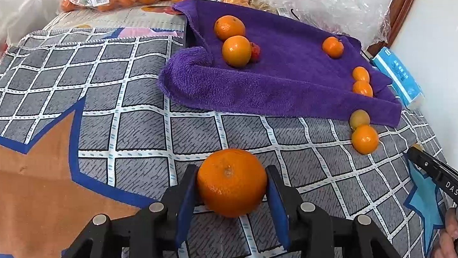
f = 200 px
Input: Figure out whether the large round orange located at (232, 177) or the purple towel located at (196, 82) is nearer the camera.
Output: The large round orange.
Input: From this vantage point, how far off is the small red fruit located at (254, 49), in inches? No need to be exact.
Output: 9 inches.
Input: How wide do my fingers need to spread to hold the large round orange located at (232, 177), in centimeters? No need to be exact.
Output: 4 centimeters.
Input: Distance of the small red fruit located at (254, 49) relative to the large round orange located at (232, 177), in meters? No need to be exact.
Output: 0.17 meters.
